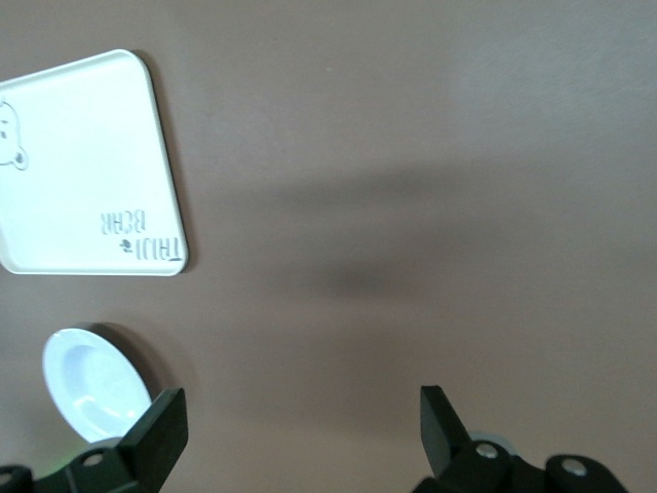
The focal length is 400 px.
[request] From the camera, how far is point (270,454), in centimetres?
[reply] 54.3cm
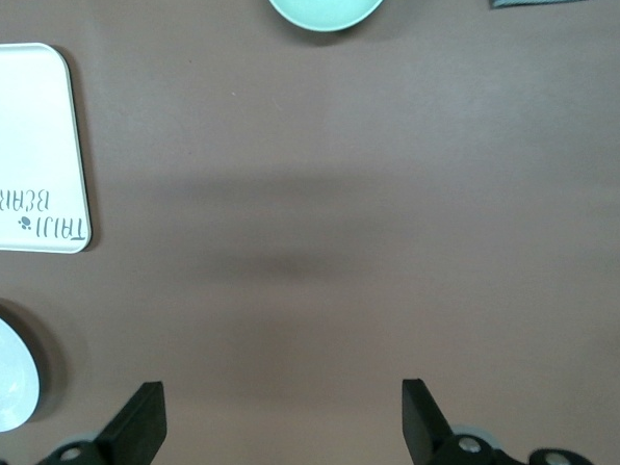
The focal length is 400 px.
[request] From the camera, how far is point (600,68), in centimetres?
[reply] 40.1cm
